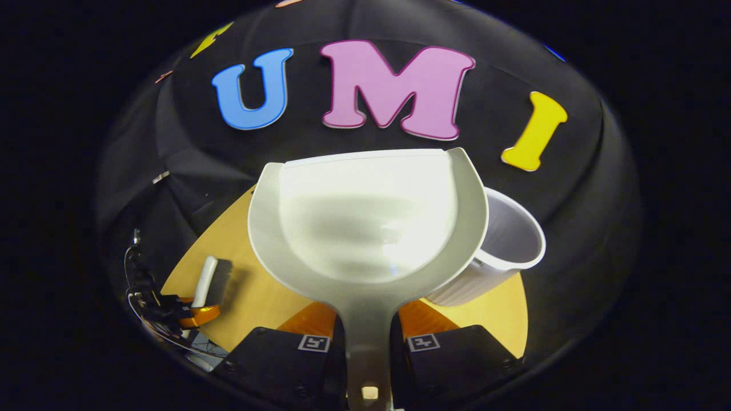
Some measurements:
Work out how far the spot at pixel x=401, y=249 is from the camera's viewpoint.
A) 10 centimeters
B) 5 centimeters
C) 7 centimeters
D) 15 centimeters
D)
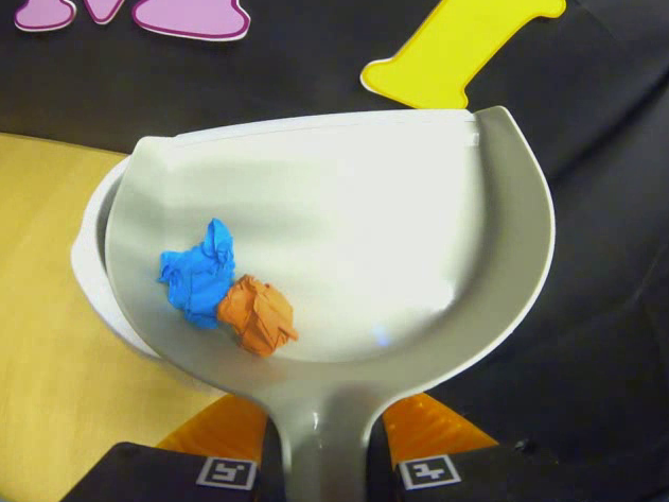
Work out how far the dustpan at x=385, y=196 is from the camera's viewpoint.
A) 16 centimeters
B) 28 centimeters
A)
